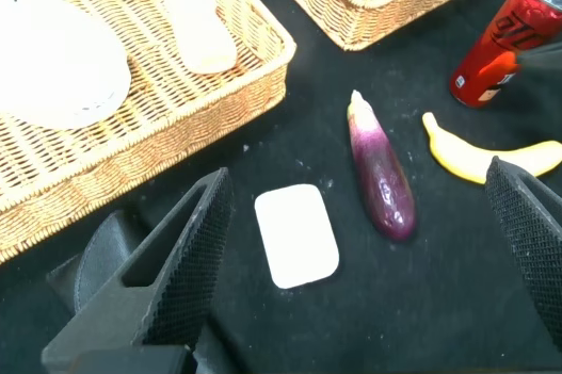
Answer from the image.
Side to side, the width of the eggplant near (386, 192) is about 4.0cm.
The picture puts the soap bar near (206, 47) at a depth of 33.4cm.
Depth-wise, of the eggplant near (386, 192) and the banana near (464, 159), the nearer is the eggplant.
